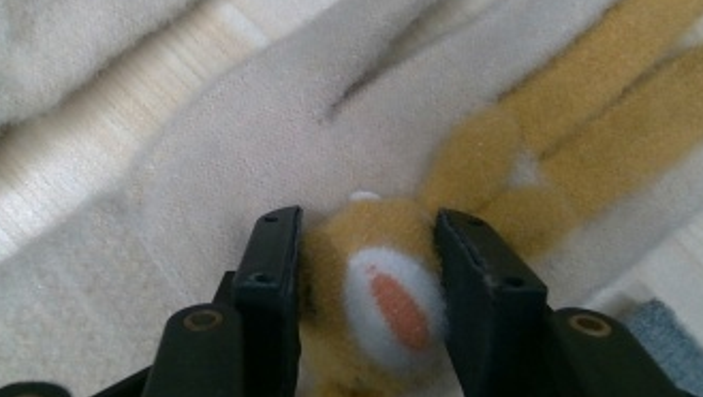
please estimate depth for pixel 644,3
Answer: 0.115 metres
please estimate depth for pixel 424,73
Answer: 0.116 metres
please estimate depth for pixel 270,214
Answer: 0.087 metres
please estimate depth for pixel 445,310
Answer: 0.079 metres
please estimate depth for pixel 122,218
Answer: 0.114 metres
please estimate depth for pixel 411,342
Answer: 0.081 metres
